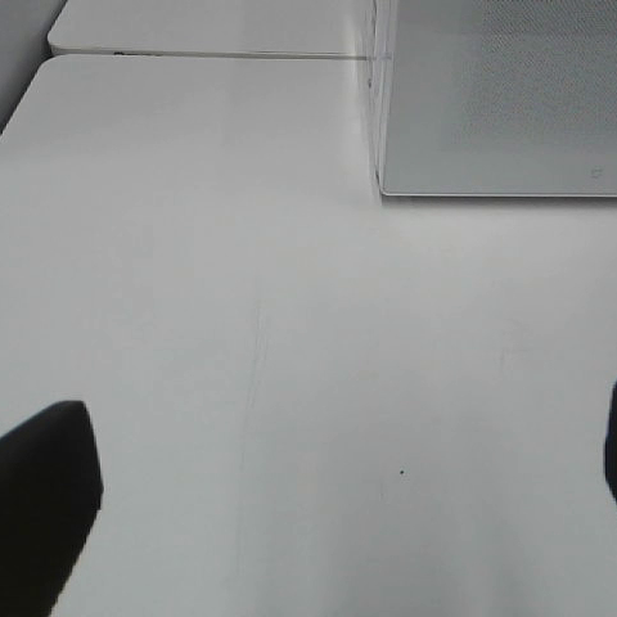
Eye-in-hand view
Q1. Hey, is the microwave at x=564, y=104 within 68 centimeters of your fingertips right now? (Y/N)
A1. Y

